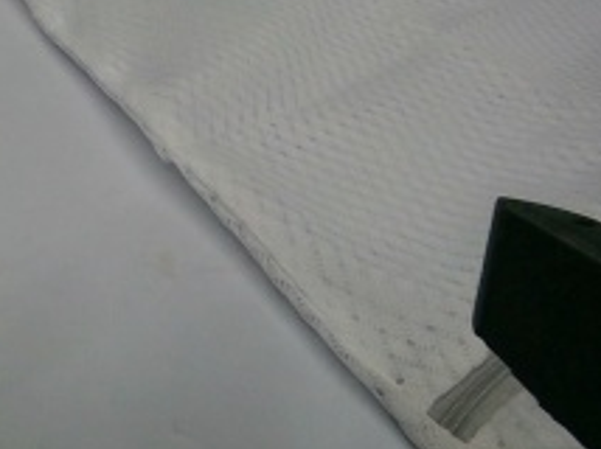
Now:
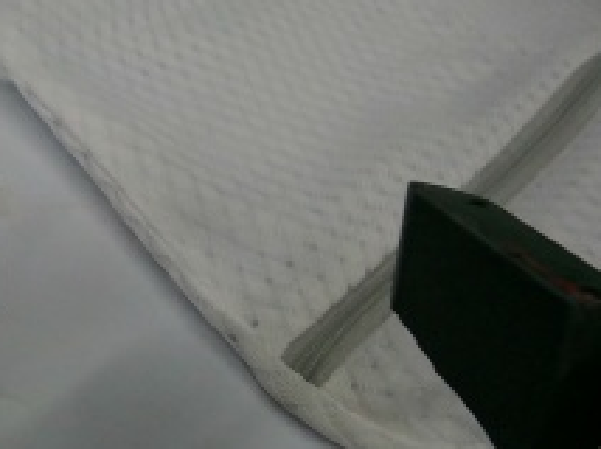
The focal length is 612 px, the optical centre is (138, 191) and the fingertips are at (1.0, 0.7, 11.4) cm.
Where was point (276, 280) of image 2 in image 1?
[418, 342]
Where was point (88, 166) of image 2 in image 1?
[242, 236]
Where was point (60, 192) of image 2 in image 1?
[216, 258]
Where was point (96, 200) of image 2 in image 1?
[249, 266]
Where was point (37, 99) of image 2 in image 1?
[196, 177]
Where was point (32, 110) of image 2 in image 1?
[190, 187]
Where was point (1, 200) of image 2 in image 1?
[165, 264]
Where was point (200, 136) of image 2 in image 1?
[340, 210]
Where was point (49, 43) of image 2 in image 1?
[201, 129]
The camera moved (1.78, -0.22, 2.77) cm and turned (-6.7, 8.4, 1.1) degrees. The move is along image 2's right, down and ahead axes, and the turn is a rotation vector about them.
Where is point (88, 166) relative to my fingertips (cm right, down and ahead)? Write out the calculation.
Same point in image 1: (242, 236)
Lens distortion: small
With the camera's turn undone = (242, 236) rotated by (6.7, -8.4, -1.1) degrees = (151, 163)
Shift in x = 151 - 88 = 63 px
Pixels from centre = 151 - 138 = 13 px
Depth = (focal length * move right - pixels from centre * move ahead) / shift = (612 * 1.78 - 13 * 2.77) / 63 = (1089.36 - 36.01) / 63 = 1053.35 / 63 = 16.7 cm
Right of the camera = (x - centre x) * depth / focal length = (88 - 138) * 16.7 / 612 = -1.4 cm
Down from the camera = (y - centre y) * depth / focal length = (166 - 191) * 16.7 / 612 = -0.7 cm
Offset = (right, down, depth) - fingertips = (-1.4, -0.7, 16.7) - (1.0, 0.7, 11.4) = (-2.4, -1.4, 5.3) cm
Between the fingers? no
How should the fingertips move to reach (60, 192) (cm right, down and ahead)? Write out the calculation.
Same point in image 1: (216, 258)
Lens distortion: small
With the camera's turn undone = (216, 258) rotated by (6.7, -8.4, -1.1) degrees = (126, 185)
Shift in x = 126 - 60 = 66 px
Pixels from centre = 126 - 138 = -12 px
Depth = (focal length * move right - pixels from centre * move ahead) / shift = (612 * 1.78 - (-12) * 2.77) / 66 = (1089.36 - (-33.24)) / 66 = 1122.6 / 66 = 17.0 cm
Right of the camera = (x - centre x) * depth / focal length = (60 - 138) * 17.0 / 612 = -2.2 cm
Down from the camera = (y - centre y) * depth / focal length = (192 - 191) * 17.0 / 612 = 0.0 cm
Offset = (right, down, depth) - fingertips = (-2.2, 0.0, 17.0) - (1.0, 0.7, 11.4) = (-3.2, -0.7, 5.6) cm
Between the fingers? no
